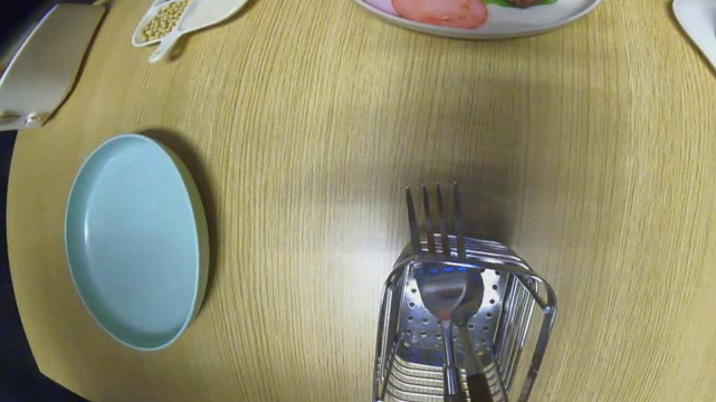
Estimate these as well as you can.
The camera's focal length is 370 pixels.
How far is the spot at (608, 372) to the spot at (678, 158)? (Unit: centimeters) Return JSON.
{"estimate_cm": 21.2}
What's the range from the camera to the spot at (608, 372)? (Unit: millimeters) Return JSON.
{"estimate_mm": 212}
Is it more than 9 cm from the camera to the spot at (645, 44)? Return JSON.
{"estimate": true}
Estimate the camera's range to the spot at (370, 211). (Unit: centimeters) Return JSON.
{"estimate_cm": 25.5}
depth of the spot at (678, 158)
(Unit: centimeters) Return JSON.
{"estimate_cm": 20.1}
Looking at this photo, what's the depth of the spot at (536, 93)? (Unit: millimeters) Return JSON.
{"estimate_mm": 228}
